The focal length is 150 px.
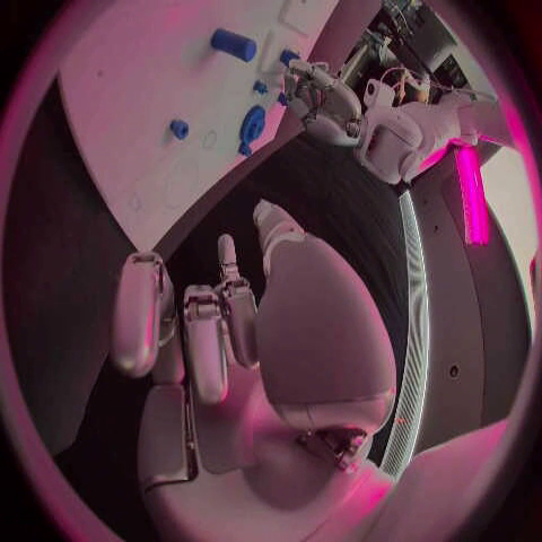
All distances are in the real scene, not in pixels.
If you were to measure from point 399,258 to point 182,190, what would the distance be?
1751 millimetres

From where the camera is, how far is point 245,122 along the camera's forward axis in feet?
0.674

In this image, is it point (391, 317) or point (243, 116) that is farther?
point (391, 317)

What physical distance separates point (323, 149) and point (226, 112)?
4.377 feet

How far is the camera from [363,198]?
1166mm

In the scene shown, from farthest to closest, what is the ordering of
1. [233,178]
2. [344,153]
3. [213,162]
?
[344,153], [233,178], [213,162]

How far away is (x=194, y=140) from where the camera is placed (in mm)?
152

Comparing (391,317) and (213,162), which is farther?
(391,317)

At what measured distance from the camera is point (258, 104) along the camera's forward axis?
20.4 centimetres

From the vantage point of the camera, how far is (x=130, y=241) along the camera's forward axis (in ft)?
0.463

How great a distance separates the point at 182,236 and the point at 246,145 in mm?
196

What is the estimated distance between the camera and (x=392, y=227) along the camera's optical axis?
1.272 m

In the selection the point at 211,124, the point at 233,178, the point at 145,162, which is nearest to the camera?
the point at 145,162

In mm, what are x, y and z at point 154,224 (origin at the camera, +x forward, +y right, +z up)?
(171, -153, 51)

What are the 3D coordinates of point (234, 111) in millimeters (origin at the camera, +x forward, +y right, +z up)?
(173, -47, 186)

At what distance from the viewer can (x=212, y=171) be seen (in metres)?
0.233

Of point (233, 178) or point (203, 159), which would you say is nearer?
point (203, 159)

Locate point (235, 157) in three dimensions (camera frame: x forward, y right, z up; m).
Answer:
(0.270, -0.062, 0.181)

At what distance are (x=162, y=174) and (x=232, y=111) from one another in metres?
0.122

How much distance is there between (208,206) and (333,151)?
1.431m

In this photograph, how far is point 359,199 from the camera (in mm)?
1135

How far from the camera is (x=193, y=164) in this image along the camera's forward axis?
0.180 m

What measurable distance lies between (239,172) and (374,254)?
44.27 inches
